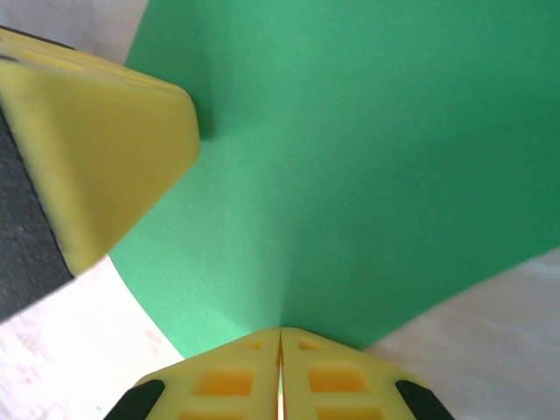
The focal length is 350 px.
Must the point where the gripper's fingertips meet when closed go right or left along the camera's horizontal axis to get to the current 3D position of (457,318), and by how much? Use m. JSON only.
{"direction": "right", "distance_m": 0.036}

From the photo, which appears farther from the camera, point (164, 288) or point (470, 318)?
point (164, 288)

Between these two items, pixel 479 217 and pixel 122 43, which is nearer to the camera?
pixel 479 217

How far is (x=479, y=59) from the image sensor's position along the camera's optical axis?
0.057 m

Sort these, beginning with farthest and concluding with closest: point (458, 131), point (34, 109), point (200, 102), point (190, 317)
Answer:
1. point (190, 317)
2. point (200, 102)
3. point (458, 131)
4. point (34, 109)

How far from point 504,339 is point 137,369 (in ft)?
0.414

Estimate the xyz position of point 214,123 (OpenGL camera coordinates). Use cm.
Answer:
(-1.6, 2.2, -8.5)

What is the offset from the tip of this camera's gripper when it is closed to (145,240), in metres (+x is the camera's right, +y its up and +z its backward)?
(-0.044, 0.027, -0.017)

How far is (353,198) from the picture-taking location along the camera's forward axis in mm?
74

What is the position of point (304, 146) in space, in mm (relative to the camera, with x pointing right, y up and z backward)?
(5, 15, -75)

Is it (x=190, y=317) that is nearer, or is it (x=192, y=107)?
(x=192, y=107)

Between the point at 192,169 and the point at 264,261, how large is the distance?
3.1cm

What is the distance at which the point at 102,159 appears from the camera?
0.158 feet

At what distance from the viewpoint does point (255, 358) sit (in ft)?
0.236

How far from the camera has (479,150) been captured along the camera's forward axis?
0.198ft

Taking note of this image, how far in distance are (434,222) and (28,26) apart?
13.3cm

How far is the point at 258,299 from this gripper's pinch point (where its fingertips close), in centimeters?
1.4

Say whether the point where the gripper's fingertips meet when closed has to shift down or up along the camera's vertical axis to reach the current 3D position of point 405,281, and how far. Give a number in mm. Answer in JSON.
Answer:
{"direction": "up", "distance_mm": 21}

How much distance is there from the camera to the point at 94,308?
0.450 feet

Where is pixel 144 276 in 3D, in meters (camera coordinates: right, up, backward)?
(-0.046, -0.021, -0.116)

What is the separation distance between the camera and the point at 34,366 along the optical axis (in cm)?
18.3

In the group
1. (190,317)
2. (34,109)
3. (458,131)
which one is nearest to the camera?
(34,109)

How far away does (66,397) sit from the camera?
6.85 inches

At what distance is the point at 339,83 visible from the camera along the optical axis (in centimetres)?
6.8

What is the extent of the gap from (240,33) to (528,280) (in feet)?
0.250

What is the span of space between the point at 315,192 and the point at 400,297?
30mm

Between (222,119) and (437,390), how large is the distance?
8.0 cm
